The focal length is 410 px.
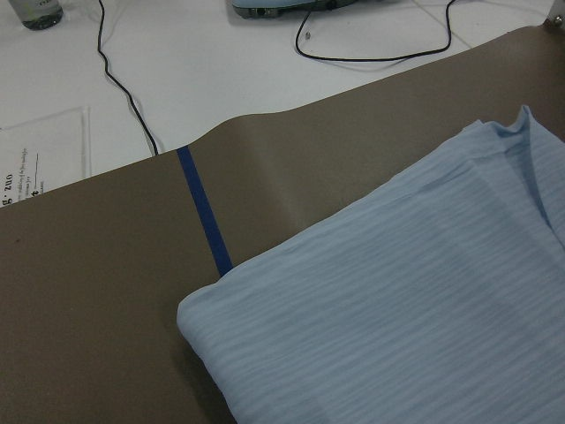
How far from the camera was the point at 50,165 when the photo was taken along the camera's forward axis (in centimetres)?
48.8

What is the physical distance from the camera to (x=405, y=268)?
10.22 inches

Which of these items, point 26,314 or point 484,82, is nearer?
point 26,314

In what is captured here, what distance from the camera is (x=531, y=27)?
39.1 cm

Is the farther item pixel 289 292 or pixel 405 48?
pixel 405 48

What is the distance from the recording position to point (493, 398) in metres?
0.213

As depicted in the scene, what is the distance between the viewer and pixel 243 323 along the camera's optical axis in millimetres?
244

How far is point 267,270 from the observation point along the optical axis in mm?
266

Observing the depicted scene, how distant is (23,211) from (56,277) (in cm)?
7.4

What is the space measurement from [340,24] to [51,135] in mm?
431

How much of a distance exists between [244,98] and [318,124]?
0.220 meters

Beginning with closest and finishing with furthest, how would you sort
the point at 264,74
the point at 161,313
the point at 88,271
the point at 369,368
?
the point at 369,368 → the point at 161,313 → the point at 88,271 → the point at 264,74

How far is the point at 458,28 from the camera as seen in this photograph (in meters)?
0.583

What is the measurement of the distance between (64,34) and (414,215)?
0.654 m

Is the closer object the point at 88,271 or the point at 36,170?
the point at 88,271

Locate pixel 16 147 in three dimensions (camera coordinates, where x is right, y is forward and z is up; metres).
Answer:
(-0.334, 0.512, 0.084)

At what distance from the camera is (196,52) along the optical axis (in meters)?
0.601

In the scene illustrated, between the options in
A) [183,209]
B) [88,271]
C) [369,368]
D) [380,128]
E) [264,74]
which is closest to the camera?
[369,368]

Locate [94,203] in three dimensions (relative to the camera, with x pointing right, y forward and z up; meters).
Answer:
(-0.144, 0.313, 0.008)

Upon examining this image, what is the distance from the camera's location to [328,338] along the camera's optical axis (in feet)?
0.781

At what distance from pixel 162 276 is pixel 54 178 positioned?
0.286 metres

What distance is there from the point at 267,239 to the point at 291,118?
121mm

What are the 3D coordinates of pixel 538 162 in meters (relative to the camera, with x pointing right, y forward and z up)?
(0.186, 0.299, 0.038)
